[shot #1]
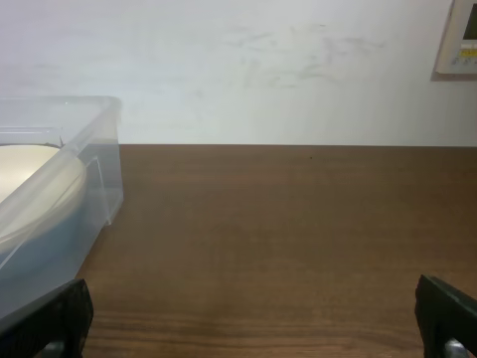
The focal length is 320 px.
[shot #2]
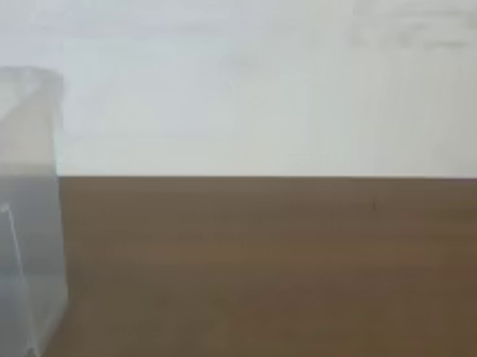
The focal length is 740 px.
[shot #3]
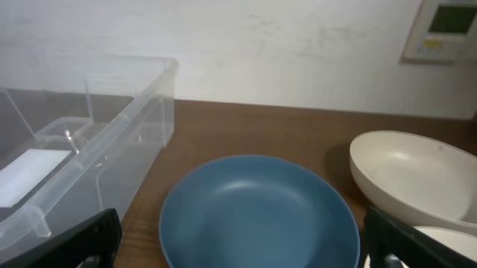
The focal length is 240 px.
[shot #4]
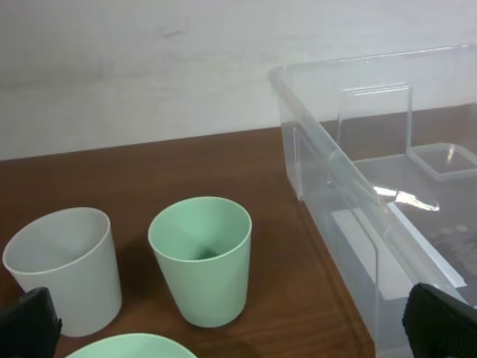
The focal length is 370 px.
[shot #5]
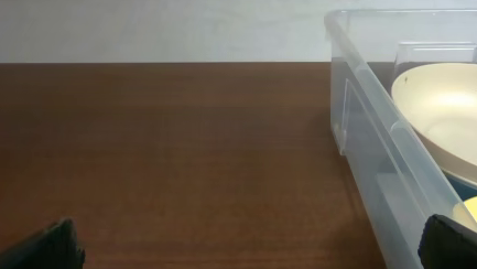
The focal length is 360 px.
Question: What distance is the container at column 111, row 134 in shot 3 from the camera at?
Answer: It's about 0.218 m away.

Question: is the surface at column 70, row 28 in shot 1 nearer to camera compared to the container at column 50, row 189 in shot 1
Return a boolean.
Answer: False

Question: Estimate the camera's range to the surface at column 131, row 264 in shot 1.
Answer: 0.350 m.

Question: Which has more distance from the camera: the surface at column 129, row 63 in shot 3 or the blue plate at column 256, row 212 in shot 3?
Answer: The more distant is the surface at column 129, row 63 in shot 3.

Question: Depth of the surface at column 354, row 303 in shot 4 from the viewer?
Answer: About 0.301 m from the camera.

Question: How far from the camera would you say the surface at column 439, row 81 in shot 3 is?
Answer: Around 0.578 m.

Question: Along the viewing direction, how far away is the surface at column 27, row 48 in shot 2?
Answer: I'd say 0.627 m.

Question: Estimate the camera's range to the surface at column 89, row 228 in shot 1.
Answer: That's 0.355 m.

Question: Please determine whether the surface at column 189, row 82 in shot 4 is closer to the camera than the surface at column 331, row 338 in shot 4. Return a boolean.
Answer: False

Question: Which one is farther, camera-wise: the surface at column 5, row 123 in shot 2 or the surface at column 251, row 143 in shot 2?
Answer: It's the surface at column 251, row 143 in shot 2.

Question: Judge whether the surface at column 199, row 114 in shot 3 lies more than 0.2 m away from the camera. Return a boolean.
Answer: True

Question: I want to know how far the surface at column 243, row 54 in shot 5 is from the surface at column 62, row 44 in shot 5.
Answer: Somewhere around 0.322 m.

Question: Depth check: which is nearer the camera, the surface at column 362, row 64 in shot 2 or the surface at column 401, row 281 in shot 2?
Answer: The surface at column 401, row 281 in shot 2, I think.

